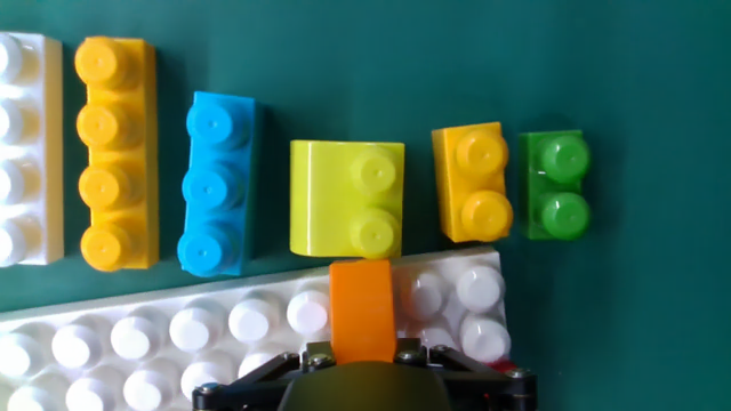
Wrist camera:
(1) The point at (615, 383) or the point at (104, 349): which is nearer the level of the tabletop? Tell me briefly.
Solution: It's the point at (615, 383).
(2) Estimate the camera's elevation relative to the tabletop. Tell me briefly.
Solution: The camera is at 12.5 in.
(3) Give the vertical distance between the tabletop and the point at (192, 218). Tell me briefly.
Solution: It's 1.8 in up.
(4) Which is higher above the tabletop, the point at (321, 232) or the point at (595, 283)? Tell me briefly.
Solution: The point at (321, 232) is higher.
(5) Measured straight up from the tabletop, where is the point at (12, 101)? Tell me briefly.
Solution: It's 1.2 in up.
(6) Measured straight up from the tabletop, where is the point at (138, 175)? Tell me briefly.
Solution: It's 0.8 in up.
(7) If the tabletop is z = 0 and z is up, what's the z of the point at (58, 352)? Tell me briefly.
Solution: Its height is 1.4 in.
